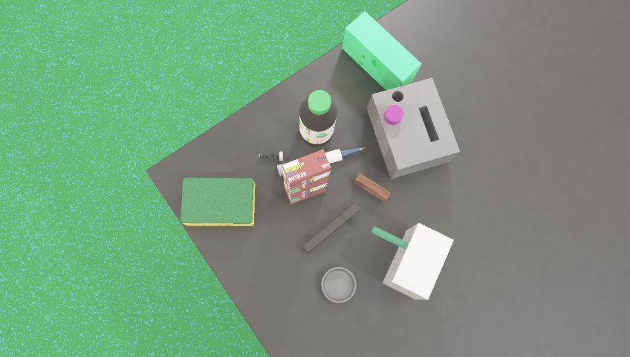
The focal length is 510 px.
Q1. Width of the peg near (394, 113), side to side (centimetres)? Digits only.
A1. 2.6

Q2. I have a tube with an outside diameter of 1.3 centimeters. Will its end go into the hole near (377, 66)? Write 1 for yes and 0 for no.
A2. 1

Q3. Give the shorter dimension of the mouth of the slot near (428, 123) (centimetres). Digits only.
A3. 1.3

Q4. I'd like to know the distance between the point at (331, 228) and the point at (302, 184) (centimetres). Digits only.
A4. 11.9

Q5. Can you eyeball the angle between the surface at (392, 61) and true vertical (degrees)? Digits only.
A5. 90

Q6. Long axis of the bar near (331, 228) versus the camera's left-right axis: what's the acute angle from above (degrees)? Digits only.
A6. 39

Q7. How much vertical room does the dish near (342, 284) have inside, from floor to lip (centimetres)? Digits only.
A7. 0.9

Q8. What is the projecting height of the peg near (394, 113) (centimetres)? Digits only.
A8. 1.5

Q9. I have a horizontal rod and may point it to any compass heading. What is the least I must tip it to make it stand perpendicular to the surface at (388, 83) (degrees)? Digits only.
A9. 0

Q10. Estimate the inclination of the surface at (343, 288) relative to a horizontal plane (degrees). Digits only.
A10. 0

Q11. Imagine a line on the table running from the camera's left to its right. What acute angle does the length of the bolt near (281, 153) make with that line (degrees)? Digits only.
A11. 0

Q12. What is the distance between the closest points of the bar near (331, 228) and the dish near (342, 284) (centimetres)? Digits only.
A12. 3.8

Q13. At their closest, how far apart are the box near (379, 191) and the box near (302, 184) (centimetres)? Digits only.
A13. 4.5

